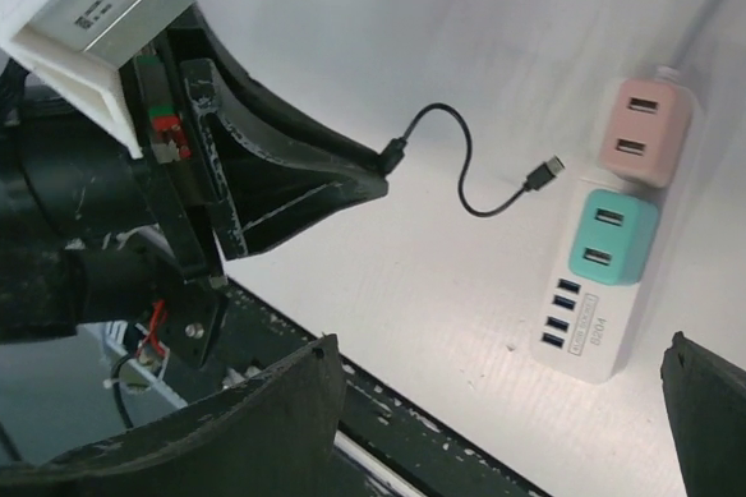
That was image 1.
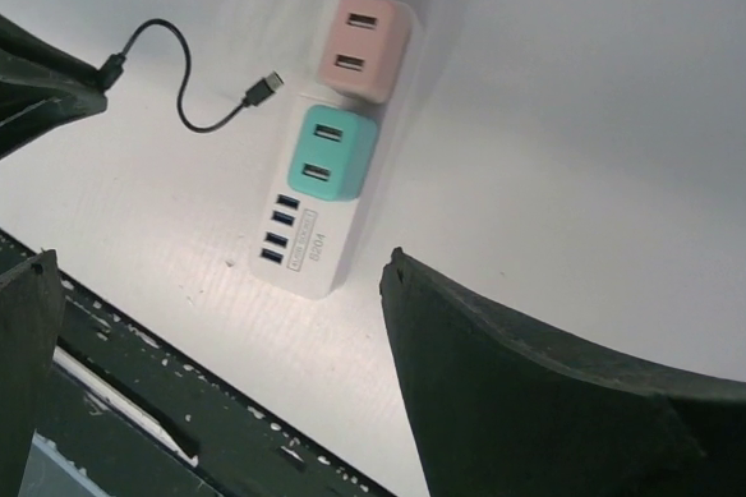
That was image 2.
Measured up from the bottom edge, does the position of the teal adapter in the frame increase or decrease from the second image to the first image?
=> decrease
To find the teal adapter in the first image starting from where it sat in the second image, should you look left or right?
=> right
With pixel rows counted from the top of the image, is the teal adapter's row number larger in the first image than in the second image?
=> yes
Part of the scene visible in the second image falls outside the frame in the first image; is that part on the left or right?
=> right
